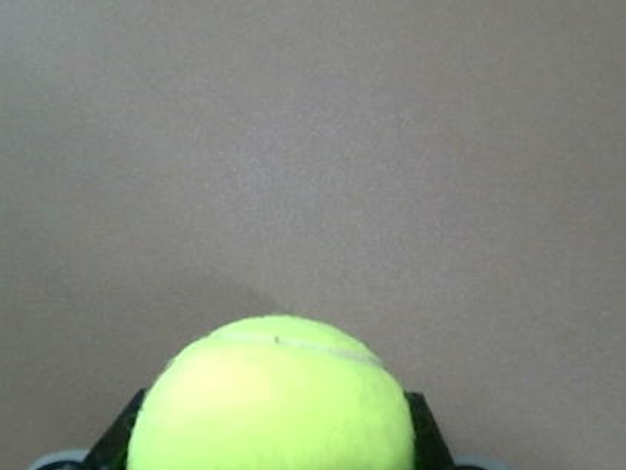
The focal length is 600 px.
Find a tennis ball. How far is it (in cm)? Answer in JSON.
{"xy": [274, 455], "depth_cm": 11.0}
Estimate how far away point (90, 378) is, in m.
0.174
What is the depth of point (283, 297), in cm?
17.6
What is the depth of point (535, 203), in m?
0.177
